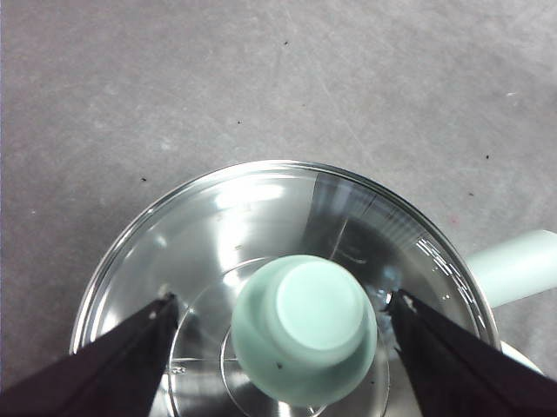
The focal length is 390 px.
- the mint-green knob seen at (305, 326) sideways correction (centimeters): right 0.5
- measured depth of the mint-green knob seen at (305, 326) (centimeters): 11.2
